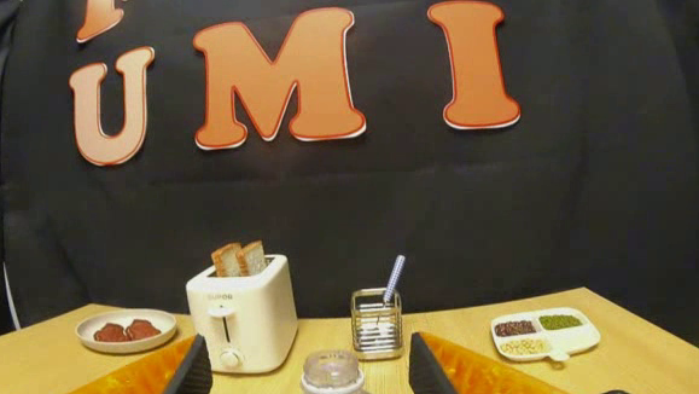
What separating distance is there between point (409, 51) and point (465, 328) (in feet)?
1.906

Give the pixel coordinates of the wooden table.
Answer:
(660, 368)

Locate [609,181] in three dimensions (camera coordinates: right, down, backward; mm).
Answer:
(519, -26, -666)

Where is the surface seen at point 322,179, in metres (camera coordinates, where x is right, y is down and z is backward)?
(-0.049, -0.037, -0.738)

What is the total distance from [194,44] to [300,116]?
1.099 feet

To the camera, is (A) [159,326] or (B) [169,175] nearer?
(A) [159,326]

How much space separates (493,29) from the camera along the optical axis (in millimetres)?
691

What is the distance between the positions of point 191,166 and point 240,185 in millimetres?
128

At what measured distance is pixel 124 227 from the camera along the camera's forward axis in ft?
2.719

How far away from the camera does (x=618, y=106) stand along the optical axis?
65.6 centimetres

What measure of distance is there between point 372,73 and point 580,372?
0.668 m

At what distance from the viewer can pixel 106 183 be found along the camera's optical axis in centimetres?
83.9

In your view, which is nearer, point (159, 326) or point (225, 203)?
point (159, 326)

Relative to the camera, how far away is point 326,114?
73.0cm

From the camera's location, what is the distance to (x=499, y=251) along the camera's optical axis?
2.319 feet

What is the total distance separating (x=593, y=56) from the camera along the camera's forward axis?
0.663 m

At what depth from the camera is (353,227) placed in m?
0.736
